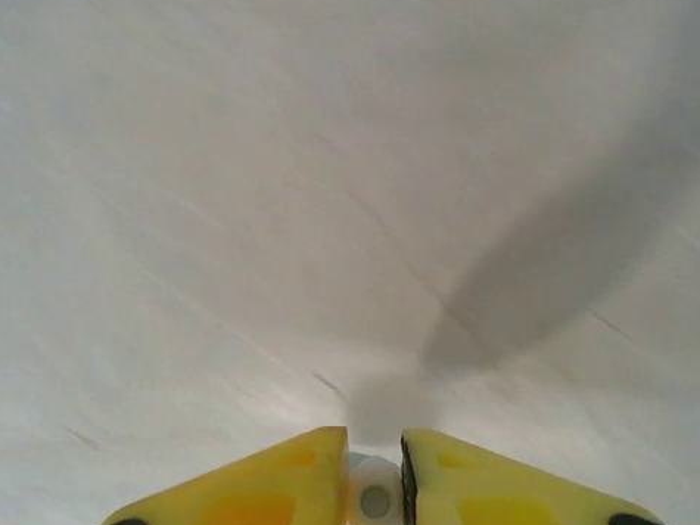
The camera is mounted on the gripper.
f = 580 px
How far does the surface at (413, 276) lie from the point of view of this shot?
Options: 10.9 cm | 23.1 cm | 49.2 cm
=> 10.9 cm
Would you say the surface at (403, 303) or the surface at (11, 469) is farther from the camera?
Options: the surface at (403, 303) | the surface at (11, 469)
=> the surface at (11, 469)
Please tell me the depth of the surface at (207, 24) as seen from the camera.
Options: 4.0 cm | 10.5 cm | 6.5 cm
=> 10.5 cm
